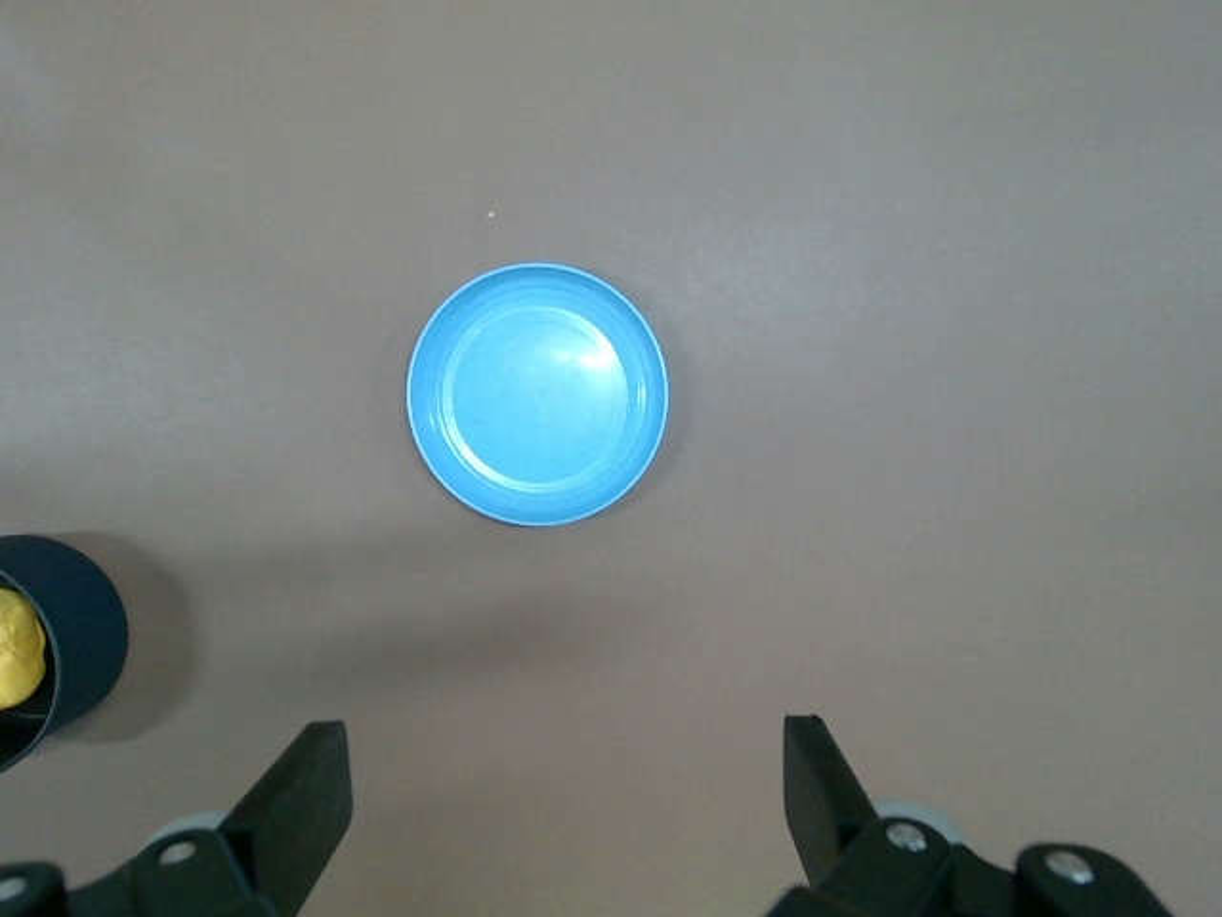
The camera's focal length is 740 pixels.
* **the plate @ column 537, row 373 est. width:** 195 millimetres
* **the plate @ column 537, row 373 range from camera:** 567 millimetres
